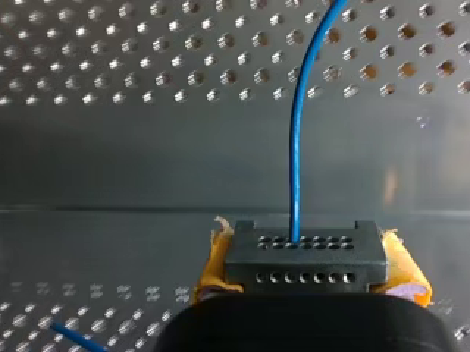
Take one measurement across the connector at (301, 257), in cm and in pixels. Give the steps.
Physical size ≈ 4.0 cm
Opposite edges: (226, 257), (385, 257)
Size in pixels = 385 - 226 = 159 px
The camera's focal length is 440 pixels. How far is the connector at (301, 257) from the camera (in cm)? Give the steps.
Distance = focal length · physical size / size in pixels = 440 · 4.0 / 159 = 11.1 cm
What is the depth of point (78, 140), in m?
0.278
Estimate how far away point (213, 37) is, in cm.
25.3
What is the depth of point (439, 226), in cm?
24.7
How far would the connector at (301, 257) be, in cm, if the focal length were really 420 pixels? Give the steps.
Distance = focal length · physical size / size in pixels = 420 · 4.0 / 159 = 10.6 cm
